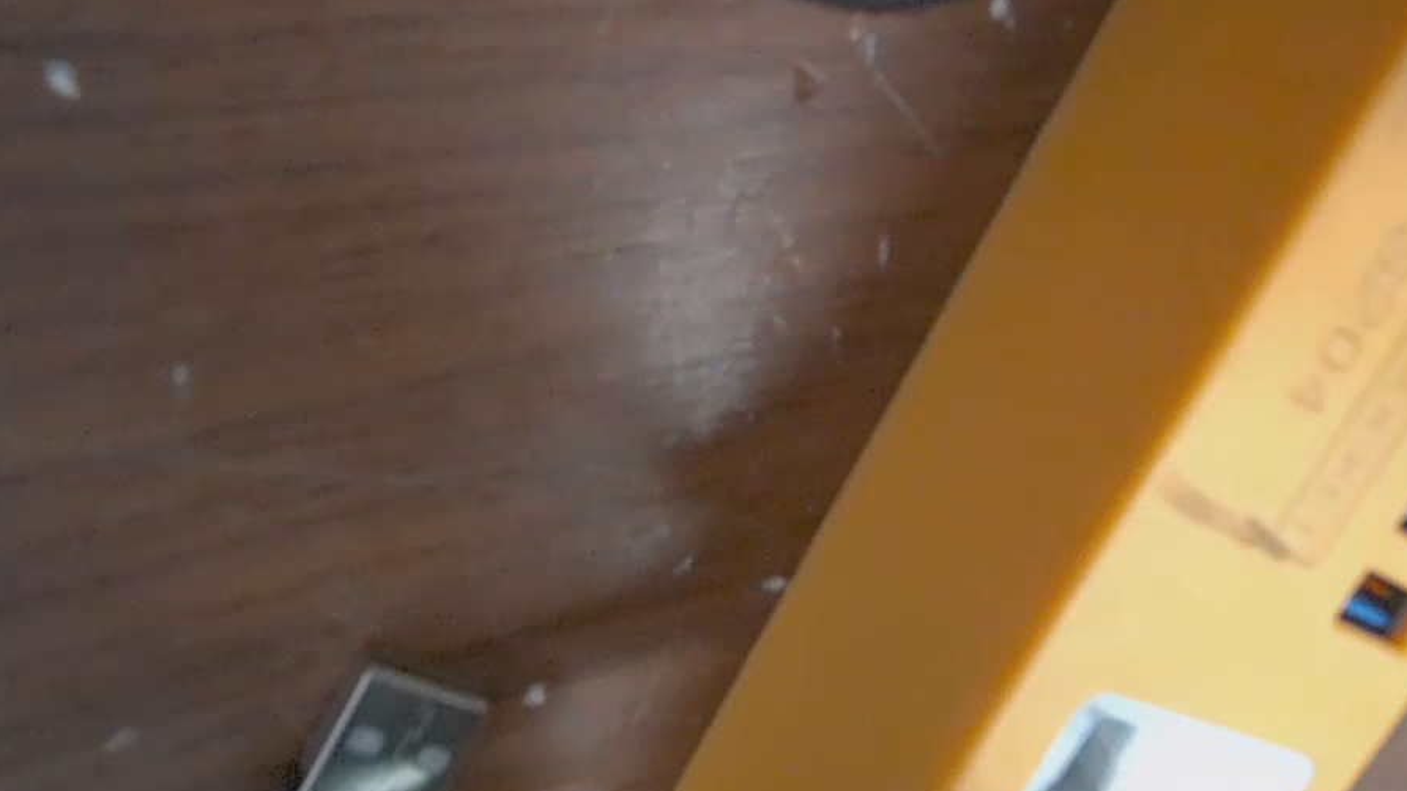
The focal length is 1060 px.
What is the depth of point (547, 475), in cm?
9.9
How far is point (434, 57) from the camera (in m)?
0.08
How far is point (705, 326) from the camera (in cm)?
10.0
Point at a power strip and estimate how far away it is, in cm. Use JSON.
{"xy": [1146, 328], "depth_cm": 8.9}
